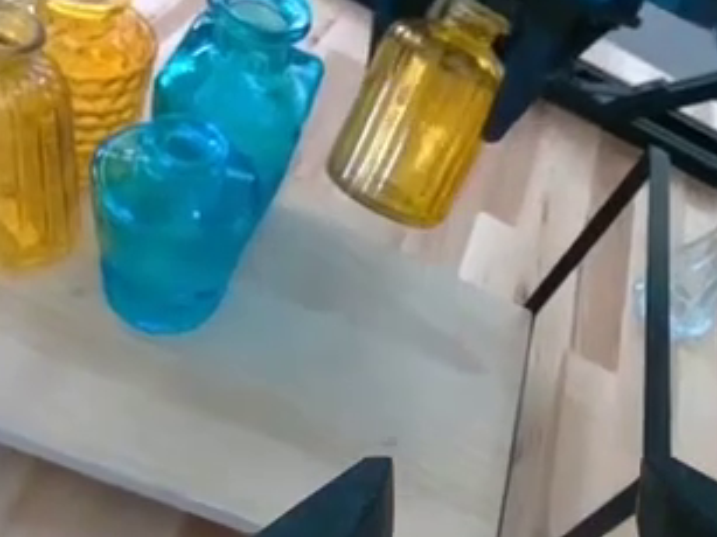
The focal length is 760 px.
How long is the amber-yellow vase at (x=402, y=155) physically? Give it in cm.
It measures roughly 9.6 cm.
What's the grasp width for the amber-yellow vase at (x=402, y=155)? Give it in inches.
Maybe 2.1 in.
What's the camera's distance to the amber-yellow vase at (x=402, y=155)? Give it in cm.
The depth is 33.2 cm.
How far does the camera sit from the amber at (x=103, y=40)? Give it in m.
Close to 0.340 m.
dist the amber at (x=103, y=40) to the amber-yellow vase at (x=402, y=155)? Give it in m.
roughly 0.147 m
